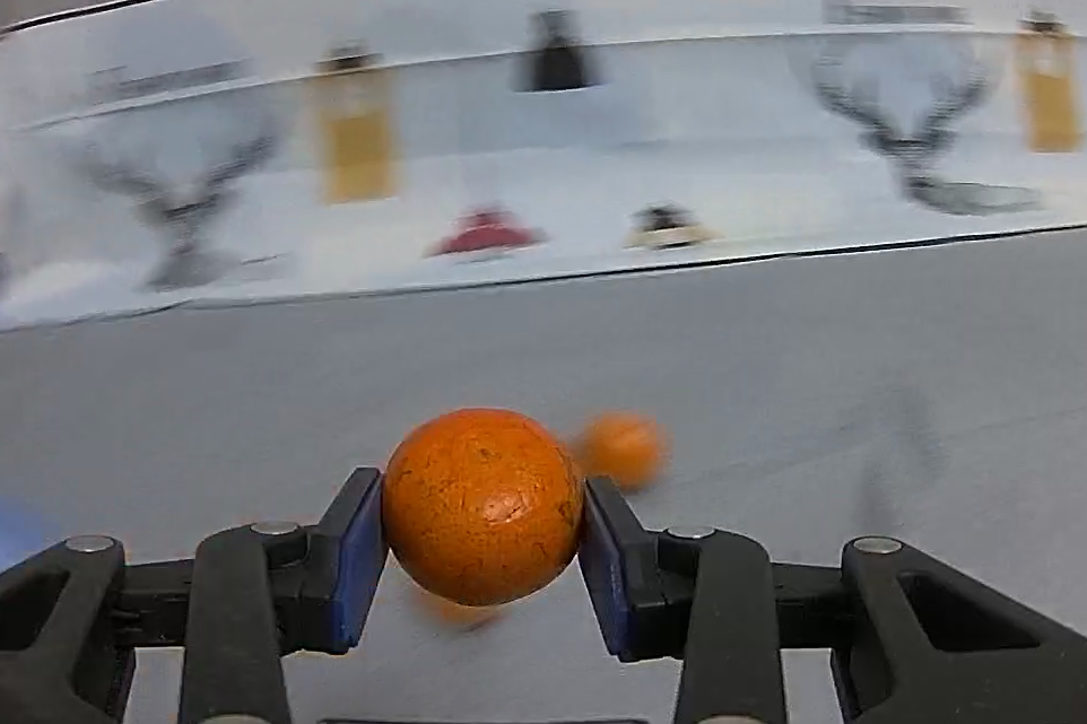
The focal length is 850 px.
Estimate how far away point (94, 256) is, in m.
0.680
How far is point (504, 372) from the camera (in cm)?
48.8
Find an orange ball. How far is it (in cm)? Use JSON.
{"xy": [480, 507], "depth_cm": 12.1}
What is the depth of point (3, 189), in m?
0.659
